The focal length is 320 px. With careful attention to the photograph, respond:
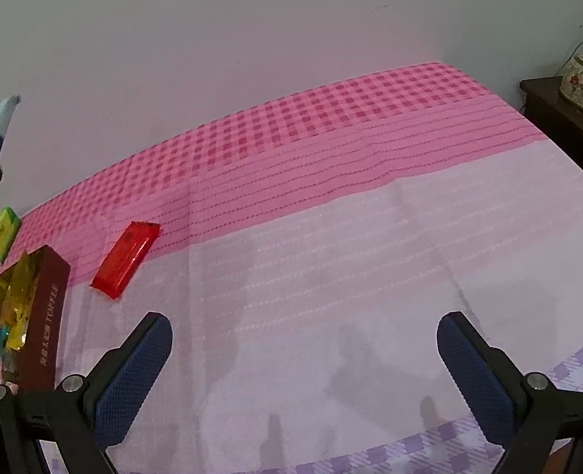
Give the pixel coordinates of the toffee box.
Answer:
[19, 326]

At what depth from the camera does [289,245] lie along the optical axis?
0.312 metres

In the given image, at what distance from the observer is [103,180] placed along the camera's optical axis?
0.535 metres

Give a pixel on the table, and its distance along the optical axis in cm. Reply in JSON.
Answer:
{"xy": [357, 244], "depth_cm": 29.1}

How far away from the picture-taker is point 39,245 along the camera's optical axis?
0.472m

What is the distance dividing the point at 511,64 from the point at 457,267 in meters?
0.602

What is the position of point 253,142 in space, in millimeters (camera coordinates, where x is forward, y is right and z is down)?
(455, -58, -141)

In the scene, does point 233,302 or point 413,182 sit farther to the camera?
point 413,182

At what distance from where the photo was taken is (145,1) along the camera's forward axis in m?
0.361

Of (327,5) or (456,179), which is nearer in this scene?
(456,179)

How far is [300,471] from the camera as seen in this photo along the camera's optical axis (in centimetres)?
17.8

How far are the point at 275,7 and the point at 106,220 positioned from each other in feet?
1.434

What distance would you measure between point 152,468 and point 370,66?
0.655 meters

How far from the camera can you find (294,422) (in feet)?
0.670

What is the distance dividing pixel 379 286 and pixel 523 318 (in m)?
0.129

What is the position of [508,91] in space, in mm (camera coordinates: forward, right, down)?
(558, 513, -341)

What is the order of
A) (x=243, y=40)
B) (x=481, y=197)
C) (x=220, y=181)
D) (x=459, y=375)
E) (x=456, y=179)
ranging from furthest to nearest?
(x=243, y=40), (x=220, y=181), (x=456, y=179), (x=481, y=197), (x=459, y=375)

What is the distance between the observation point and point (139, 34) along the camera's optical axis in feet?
1.309

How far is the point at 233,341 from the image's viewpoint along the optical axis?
0.261 metres
